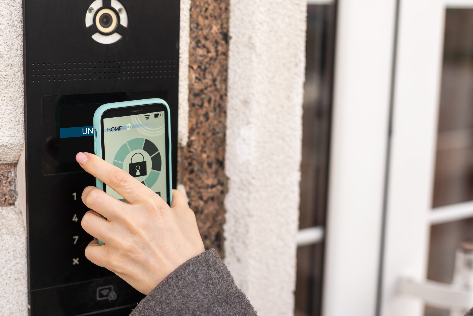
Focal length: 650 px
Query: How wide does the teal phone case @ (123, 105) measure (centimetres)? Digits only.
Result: 8.8
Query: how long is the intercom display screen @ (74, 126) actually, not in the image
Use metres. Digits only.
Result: 0.141
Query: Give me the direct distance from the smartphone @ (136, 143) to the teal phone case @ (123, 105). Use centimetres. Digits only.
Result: 4.2
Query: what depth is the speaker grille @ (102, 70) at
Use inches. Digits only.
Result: 27.2
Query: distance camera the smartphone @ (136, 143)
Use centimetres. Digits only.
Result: 67.7
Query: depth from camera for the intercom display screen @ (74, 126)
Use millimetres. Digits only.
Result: 674
